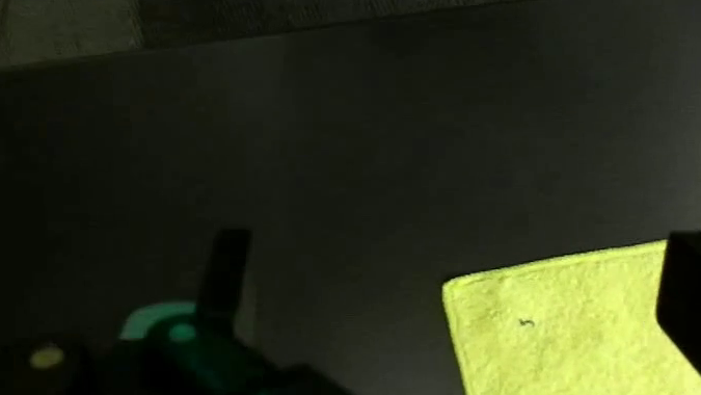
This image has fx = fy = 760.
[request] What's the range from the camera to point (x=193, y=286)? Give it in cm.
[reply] Approx. 48.2 cm.
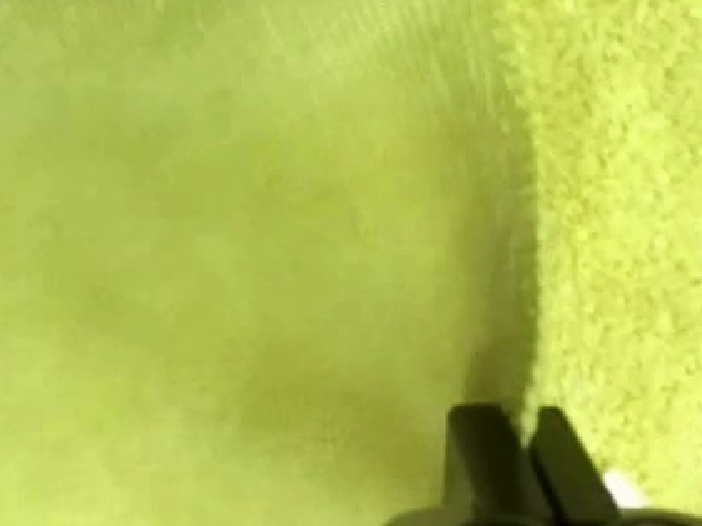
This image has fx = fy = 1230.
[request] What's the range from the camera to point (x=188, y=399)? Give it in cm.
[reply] Approx. 16.6 cm.
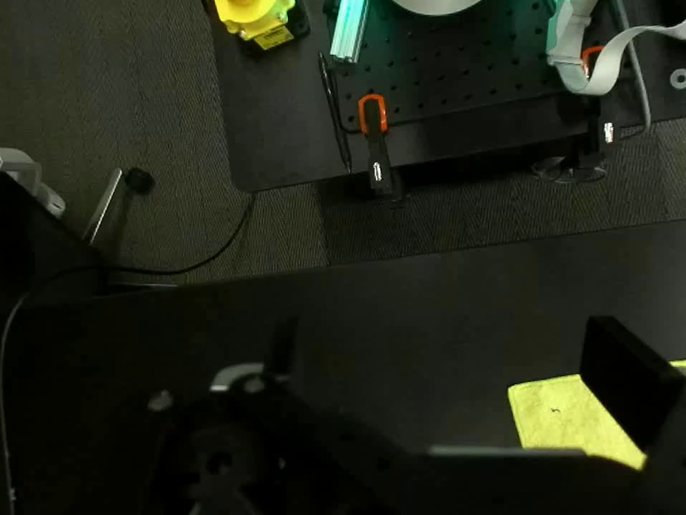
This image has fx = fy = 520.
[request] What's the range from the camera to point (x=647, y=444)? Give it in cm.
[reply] Approx. 12.7 cm.
